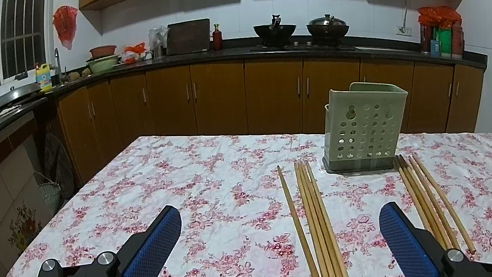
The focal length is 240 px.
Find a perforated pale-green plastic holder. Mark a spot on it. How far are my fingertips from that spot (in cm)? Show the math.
Where the fingertips would meet: pixel (280, 200), depth ≈ 13.1 cm
Perforated pale-green plastic holder: pixel (363, 115), depth ≈ 36.8 cm
Forward = object depth - fingertip depth = 36.8 - 13.1 = 23.7 cm
Right of the fingertips ≈ 13.4 cm
Down from the fingertips ≈ -7.0 cm
Distance = √(forward² + right² + down²) = √(23.7² + 13.4² + (-7.0)²) = 28.1 cm
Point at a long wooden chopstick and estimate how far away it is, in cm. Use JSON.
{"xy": [340, 269], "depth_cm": 22.2}
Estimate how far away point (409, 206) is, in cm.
31.0
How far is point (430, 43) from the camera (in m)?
1.688
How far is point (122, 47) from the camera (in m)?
1.975
